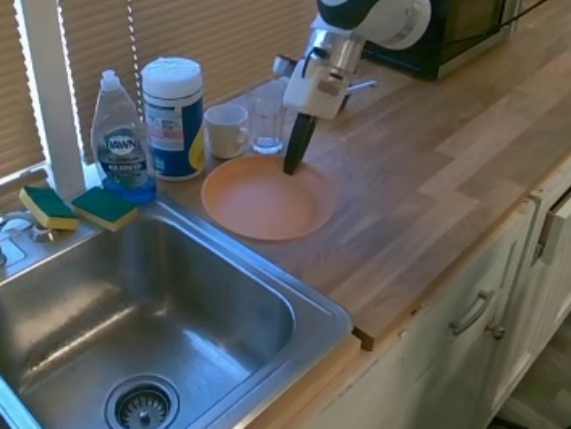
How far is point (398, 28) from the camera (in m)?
0.88
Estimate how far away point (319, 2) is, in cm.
86.1
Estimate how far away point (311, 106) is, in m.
0.95
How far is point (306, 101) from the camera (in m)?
0.92
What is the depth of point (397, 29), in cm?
88.3
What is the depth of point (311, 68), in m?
0.92
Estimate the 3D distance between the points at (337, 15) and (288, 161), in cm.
26.2
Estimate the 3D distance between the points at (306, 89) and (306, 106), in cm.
2.5
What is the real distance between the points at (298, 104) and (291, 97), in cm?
1.3
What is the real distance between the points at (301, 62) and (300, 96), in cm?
5.0
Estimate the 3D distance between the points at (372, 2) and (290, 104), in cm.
18.5
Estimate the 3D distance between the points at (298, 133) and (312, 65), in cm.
12.5
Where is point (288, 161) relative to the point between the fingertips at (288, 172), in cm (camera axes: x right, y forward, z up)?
-0.1, -1.0, 1.8
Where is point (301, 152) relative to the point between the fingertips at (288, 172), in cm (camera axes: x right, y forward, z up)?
1.9, -1.3, 3.1
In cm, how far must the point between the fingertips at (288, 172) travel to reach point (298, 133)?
6.7
